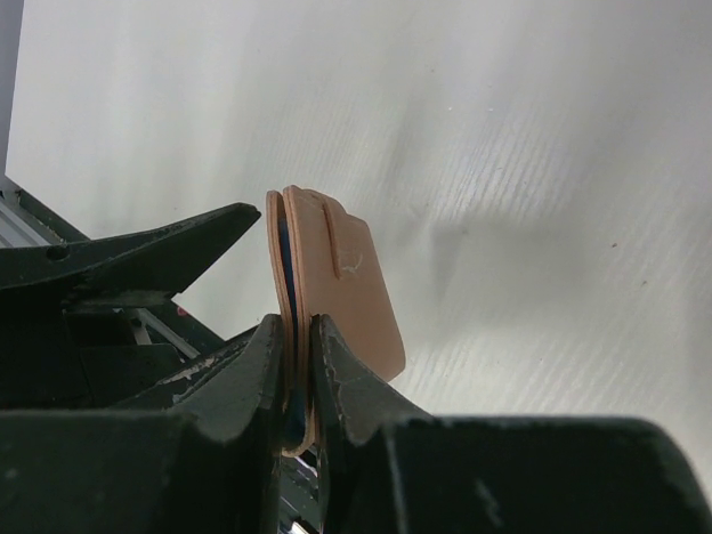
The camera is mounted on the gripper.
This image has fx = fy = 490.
Distance from camera to point (396,126): does it exceed 20 in? Reply YES or NO. Answer: NO
Kindly provide the distance between point (549,348) and point (277,269). Answer: ~6.8 in
Tell me the distance between the camera and point (549,348). Answer: ~10.2 in
Estimate depth: point (564,45). Answer: ~9.6 in
